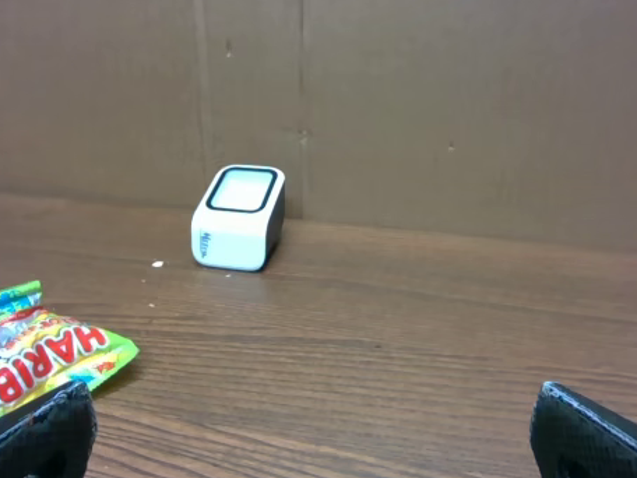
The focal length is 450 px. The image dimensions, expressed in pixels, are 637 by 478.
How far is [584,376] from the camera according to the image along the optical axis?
37.0cm

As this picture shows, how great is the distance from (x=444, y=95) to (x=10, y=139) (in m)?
0.665

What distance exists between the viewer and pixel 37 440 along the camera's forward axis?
75 millimetres

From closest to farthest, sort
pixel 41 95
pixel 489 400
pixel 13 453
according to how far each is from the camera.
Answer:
pixel 13 453 < pixel 489 400 < pixel 41 95

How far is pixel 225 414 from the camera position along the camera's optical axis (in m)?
0.328

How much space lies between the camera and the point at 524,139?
1.828ft

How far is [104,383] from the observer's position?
0.352 metres

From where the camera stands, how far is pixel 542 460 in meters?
0.092

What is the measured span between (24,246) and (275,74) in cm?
39.0

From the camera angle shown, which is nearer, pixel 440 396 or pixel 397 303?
pixel 440 396

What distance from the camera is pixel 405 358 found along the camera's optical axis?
38.6 cm

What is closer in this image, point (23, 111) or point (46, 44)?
point (46, 44)

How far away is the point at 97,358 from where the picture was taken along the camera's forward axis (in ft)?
1.130

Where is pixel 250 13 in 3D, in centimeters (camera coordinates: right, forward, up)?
(-8.5, 56.3, 28.2)

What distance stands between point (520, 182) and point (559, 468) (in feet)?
1.799

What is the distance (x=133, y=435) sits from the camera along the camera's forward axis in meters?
0.308

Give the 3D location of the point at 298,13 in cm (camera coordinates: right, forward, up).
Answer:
(-2.5, 55.3, 27.6)

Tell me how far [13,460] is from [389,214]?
584 mm

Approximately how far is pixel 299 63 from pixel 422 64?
15.3cm

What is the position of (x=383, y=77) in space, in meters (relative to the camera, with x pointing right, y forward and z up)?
(0.080, 0.562, 0.200)

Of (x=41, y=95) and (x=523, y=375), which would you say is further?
(x=41, y=95)

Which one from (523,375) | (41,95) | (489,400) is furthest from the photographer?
(41,95)

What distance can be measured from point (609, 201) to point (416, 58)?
0.979 ft
